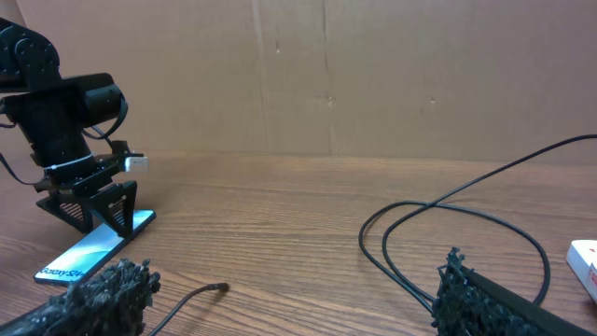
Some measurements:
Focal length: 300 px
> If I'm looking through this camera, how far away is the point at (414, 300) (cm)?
Depth: 30.4 centimeters.
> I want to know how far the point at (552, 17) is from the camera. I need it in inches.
Maybe 17.8 inches.
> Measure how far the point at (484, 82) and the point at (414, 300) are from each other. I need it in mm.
Close to 403 millimeters.
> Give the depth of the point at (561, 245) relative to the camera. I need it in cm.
I'd say 34.8 centimeters.
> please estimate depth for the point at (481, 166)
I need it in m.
Close to 0.542 meters.
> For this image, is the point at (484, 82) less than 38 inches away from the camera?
yes
